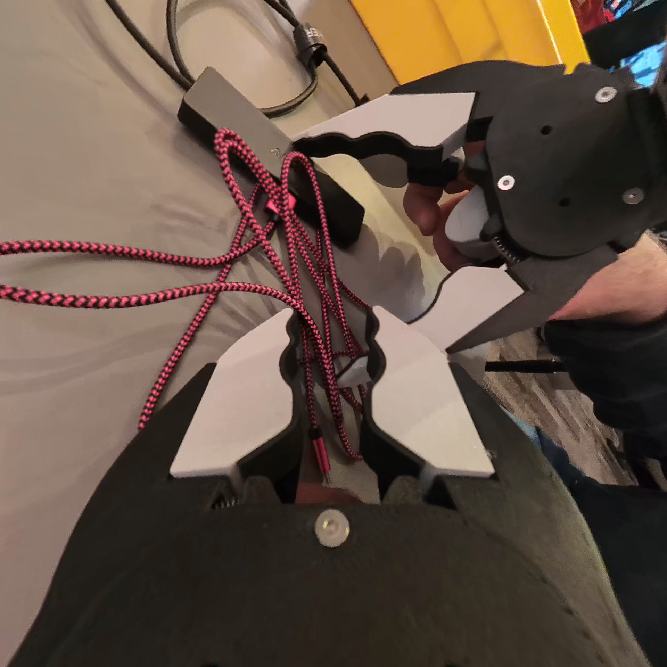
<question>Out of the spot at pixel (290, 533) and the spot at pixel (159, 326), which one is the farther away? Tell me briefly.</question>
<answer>The spot at pixel (159, 326) is more distant.</answer>
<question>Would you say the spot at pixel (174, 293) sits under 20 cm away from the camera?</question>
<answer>Yes</answer>
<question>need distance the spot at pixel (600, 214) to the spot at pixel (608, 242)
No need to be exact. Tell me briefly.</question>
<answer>Approximately 1 cm.</answer>
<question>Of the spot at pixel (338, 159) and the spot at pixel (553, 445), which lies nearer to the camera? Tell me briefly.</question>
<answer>The spot at pixel (338, 159).</answer>
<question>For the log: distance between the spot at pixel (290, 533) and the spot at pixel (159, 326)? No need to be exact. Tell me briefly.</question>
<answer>I get 10 cm.</answer>
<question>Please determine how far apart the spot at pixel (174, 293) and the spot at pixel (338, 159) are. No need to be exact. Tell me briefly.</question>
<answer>That's roughly 16 cm.</answer>
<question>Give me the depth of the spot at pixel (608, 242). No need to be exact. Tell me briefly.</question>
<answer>Depth: 11 cm.</answer>
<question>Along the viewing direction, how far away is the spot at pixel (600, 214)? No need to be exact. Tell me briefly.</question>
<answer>Depth: 11 cm.</answer>
